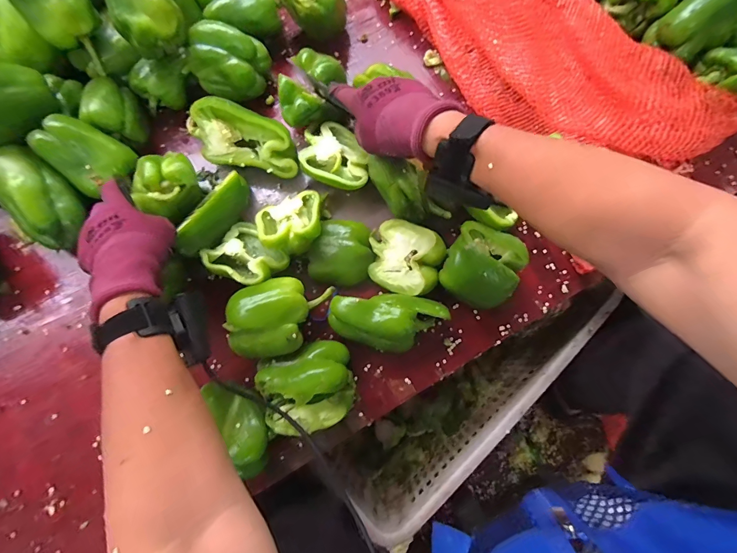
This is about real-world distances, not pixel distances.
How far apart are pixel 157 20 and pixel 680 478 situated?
782 mm

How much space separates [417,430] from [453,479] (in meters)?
0.116

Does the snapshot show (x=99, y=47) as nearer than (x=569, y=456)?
Yes

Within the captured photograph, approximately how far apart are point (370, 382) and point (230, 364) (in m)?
0.185

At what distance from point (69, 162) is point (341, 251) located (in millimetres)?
359

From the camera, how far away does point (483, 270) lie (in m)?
0.409

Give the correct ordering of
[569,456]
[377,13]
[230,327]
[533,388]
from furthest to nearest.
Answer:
1. [569,456]
2. [377,13]
3. [533,388]
4. [230,327]

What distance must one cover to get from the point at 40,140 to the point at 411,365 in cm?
53.0

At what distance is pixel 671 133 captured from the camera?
46.3 cm

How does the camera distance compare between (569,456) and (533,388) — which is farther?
(569,456)

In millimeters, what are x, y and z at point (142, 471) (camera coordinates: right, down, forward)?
(-147, 127, 237)

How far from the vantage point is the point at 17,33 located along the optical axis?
46.5 centimetres

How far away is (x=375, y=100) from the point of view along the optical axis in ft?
1.180

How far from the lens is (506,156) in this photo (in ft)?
0.958

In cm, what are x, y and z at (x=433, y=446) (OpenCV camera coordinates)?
(10.6, 27.9, 59.9)

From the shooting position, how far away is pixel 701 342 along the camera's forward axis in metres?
0.220

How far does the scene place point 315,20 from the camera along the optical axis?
0.510m

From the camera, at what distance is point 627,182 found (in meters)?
0.249

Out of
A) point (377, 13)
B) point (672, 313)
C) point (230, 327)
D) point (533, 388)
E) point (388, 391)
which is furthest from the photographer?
point (377, 13)

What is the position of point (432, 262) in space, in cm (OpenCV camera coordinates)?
(7.8, -1.7, 44.4)

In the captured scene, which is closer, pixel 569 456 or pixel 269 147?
pixel 269 147

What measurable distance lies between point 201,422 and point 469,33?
0.604 metres

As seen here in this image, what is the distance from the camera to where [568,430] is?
76.8 centimetres
